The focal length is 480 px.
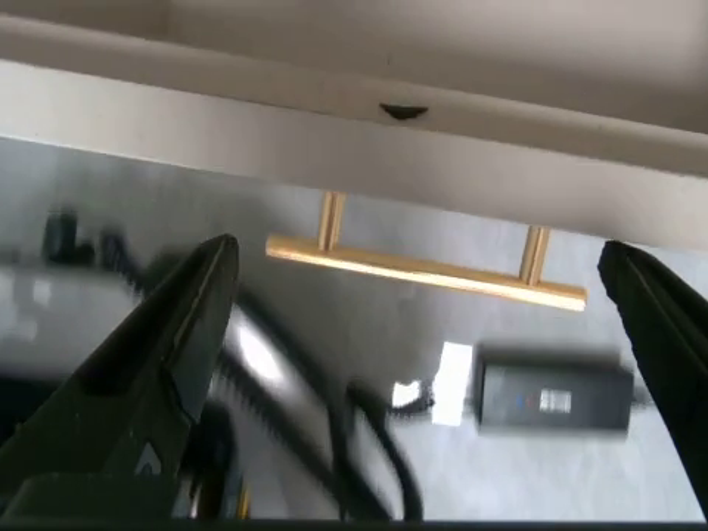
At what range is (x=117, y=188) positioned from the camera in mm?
729

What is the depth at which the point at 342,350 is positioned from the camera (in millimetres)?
724

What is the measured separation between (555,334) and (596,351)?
0.068m

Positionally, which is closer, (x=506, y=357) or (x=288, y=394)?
(x=288, y=394)

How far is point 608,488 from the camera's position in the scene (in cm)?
72.8

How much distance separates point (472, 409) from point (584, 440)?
0.179 metres

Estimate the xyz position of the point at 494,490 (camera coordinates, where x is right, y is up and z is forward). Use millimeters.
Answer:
(224, -357, 750)

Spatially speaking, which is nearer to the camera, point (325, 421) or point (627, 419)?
point (325, 421)

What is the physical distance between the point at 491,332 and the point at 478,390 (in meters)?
0.092

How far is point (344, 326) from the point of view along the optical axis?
717 millimetres

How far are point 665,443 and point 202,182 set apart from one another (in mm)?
794

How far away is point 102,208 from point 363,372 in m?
0.453

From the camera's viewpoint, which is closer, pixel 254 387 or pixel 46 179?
pixel 254 387

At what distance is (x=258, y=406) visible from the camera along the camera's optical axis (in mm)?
450

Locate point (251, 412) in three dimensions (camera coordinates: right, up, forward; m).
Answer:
(-0.094, -0.135, 0.451)

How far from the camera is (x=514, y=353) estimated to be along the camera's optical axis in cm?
69.6

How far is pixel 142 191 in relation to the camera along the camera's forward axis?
0.725 m

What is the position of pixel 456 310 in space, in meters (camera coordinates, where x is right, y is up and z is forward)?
(0.149, -0.065, 0.694)

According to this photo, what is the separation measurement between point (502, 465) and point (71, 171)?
0.788m

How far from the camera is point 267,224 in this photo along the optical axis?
0.702 m

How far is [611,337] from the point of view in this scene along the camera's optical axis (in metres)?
0.676
